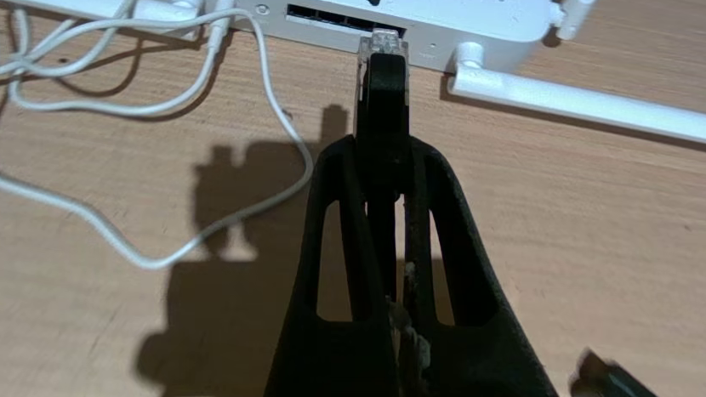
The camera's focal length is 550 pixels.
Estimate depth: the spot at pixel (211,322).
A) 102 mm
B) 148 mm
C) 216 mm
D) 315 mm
C

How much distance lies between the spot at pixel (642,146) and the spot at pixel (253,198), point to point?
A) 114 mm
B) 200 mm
B

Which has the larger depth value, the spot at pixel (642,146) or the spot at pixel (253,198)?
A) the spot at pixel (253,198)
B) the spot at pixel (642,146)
B

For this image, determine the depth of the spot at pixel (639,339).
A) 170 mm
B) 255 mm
B

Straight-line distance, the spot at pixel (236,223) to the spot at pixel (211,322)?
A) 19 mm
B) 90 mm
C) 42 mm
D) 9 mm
C

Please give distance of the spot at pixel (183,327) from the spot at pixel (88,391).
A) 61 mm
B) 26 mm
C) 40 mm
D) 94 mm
C

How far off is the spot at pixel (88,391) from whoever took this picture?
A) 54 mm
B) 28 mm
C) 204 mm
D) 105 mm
C

